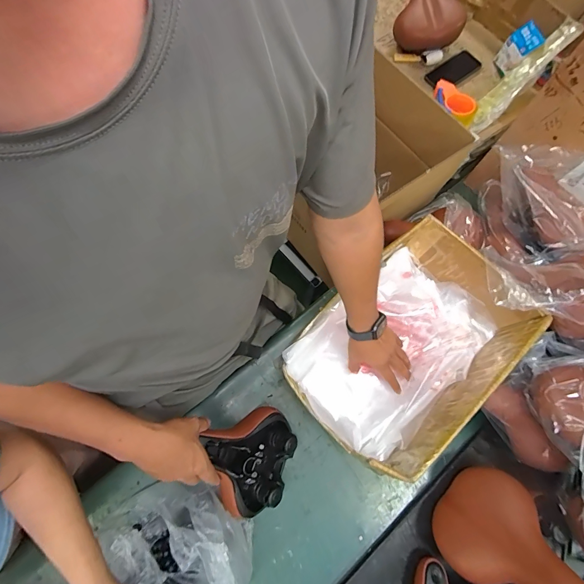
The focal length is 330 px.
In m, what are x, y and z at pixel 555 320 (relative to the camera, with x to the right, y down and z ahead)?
(0.465, 0.050, 0.583)

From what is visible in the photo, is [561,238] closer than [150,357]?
No

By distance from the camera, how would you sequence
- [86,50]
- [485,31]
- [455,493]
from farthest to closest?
[485,31] > [455,493] > [86,50]

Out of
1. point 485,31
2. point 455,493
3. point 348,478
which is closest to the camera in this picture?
point 455,493

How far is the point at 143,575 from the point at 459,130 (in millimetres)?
1072

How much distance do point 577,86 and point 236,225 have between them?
0.754 metres

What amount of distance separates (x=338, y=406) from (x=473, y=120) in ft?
2.649

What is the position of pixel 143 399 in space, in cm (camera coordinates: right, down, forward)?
(-21.5, 15.6, 48.0)

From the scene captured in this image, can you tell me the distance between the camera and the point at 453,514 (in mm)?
620

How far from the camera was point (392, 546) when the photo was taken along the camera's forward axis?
658 mm

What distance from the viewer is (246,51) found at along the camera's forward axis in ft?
0.608

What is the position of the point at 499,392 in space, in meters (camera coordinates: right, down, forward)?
(0.355, 0.172, 0.565)

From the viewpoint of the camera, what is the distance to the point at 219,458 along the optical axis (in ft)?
1.848

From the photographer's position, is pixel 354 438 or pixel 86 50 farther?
pixel 354 438

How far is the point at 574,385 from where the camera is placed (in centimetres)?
55.2

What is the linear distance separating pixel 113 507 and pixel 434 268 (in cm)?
85.0

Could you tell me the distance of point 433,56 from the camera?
94.3cm

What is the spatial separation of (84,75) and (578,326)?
0.721 metres

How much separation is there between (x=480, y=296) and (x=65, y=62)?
75.4 centimetres

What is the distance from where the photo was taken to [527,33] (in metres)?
0.876

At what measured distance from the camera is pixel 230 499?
0.569m

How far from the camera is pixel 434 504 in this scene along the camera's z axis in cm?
66.9

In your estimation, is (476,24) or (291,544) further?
(476,24)
